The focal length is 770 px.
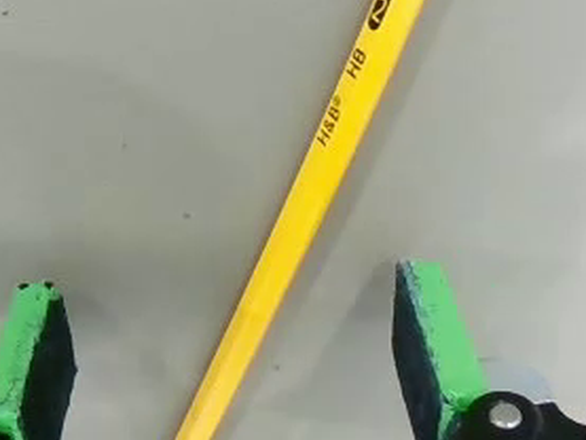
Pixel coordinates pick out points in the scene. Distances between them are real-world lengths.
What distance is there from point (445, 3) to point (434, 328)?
53 millimetres

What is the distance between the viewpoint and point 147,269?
148 millimetres

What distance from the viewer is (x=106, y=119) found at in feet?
0.420

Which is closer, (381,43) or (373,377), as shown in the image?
(381,43)

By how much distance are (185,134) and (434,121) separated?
4.4 centimetres

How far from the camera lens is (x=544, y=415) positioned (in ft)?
0.351

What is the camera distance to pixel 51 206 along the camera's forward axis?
0.450 feet

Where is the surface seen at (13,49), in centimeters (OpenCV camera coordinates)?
(-4.6, -2.8, 11.9)

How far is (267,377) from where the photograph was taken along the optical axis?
16.8 cm

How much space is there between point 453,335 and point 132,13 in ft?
0.241

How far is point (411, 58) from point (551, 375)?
0.306ft

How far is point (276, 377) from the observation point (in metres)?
0.168

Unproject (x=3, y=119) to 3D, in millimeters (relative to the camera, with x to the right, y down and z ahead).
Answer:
(-50, -17, 126)

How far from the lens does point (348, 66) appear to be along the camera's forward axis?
0.409ft

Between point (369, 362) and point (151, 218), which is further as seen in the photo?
point (369, 362)

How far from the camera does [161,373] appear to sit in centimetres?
16.5

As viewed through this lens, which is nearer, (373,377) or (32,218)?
(32,218)
